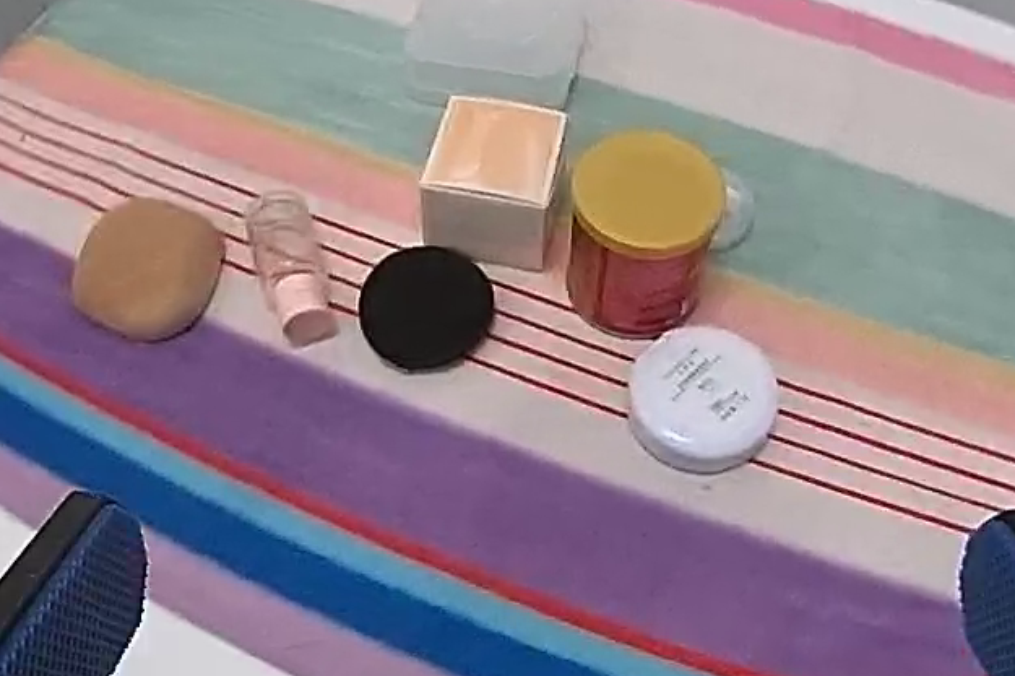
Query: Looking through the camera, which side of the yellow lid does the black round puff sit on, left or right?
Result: left
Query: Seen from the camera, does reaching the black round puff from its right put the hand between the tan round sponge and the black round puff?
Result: no
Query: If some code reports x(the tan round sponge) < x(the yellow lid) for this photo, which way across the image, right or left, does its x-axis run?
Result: right
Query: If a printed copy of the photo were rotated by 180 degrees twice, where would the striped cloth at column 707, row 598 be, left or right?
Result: right
